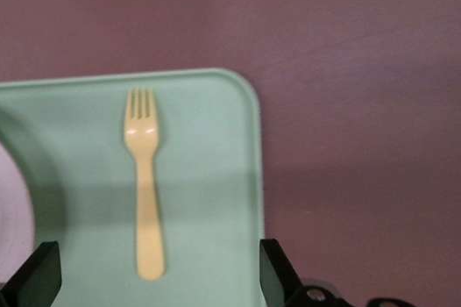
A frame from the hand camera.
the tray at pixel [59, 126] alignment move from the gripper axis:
8.7 cm to the left; 4.3 cm up.
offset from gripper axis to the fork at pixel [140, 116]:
2.1 cm to the left; 5.2 cm up.
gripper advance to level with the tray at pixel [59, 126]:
11.3 cm.
